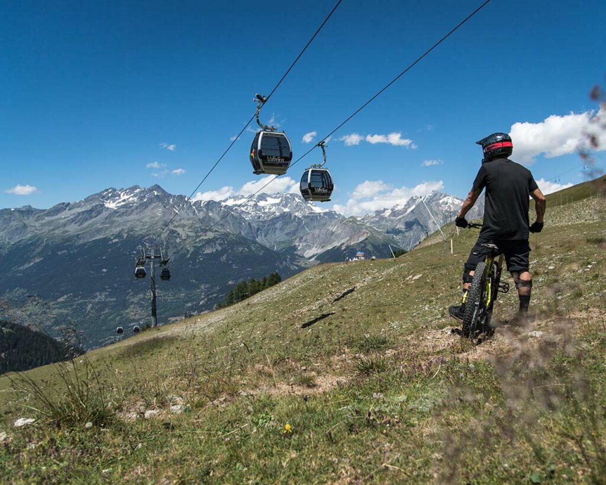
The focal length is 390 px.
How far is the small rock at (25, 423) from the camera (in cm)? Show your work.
Edge pixels: (14, 423), (35, 420)
True span: about 31.7 cm
Span in the image = sqrt((35 - 14)^2 + (423 - 420)^2) = 21 px
Depth = focal length * true span / span in the image = 390 * 31.7 / 21 = 588.7 cm
